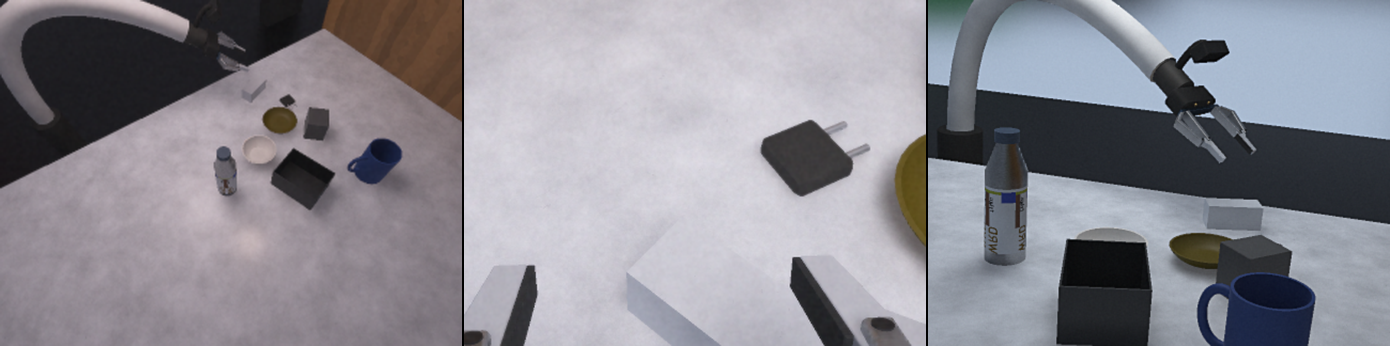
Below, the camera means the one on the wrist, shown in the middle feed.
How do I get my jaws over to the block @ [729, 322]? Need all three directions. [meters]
I'd say 0.029m right, 0.045m down and 0.045m forward.

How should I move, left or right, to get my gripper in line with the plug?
I'd say right.

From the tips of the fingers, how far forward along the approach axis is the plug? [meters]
Something like 0.141m.

